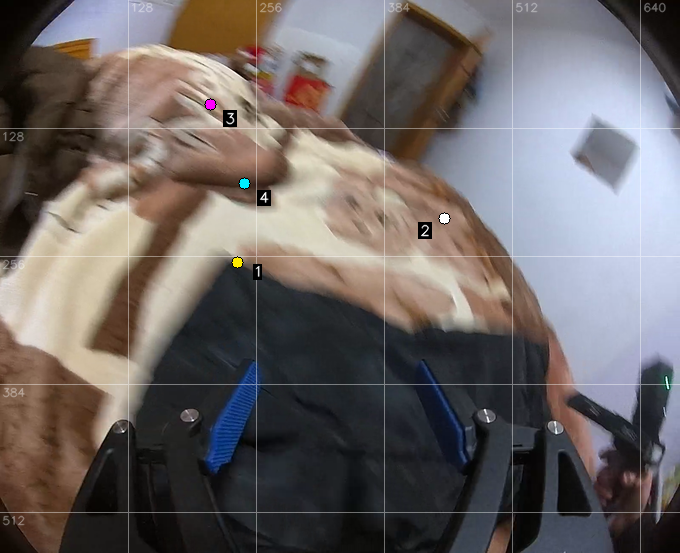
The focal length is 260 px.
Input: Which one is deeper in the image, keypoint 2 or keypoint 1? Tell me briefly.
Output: I'd go with keypoint 2.
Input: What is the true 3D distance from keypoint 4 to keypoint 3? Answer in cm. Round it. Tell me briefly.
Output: Looks like 20 centimeters.
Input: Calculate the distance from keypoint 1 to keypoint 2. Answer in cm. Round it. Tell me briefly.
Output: I'd say 64 centimeters.
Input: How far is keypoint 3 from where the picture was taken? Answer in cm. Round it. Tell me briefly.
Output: Estimated at 39 centimeters.
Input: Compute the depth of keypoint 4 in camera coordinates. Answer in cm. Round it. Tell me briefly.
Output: The depth is 47 centimeters.
